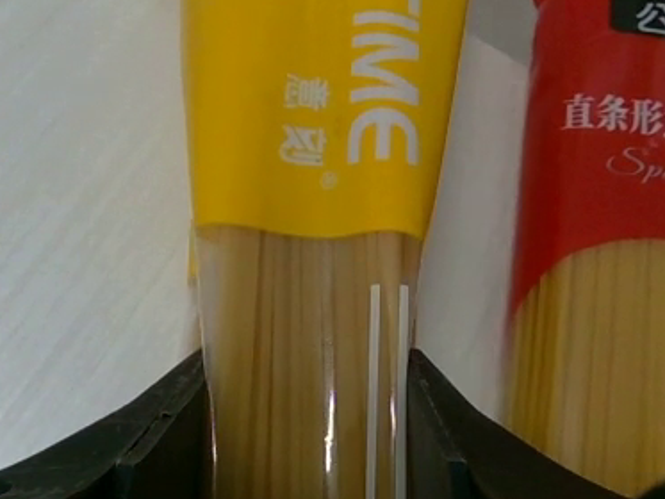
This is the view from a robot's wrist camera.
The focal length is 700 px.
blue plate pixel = Not in frame.
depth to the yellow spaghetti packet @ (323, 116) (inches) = 5.6
